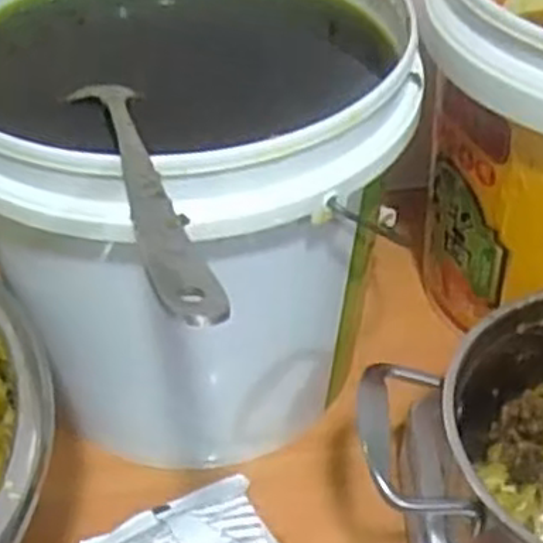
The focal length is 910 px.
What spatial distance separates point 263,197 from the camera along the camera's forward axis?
0.335m

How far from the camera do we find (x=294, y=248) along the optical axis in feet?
1.227

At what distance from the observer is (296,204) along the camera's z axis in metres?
0.343

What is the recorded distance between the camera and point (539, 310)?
1.269 ft

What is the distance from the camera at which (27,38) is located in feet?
1.512

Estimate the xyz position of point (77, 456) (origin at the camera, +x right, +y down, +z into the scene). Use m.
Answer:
(-0.101, 0.095, 0.461)

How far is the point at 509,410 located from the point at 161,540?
169 millimetres

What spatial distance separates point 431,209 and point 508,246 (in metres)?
0.072

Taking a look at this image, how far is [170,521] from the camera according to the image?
0.418 m

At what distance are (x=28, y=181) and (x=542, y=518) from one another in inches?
9.15

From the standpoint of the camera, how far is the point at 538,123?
1.326ft

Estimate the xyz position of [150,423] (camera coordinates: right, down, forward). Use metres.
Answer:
(-0.059, 0.075, 0.439)

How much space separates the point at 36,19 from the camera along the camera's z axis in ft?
1.531

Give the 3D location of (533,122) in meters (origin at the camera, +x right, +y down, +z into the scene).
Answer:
(0.115, -0.065, 0.405)

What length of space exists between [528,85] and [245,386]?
0.181 metres

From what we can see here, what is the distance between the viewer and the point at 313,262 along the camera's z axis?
388 millimetres

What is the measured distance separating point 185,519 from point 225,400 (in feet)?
0.193

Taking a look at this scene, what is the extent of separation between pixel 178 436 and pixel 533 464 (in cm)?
17.2
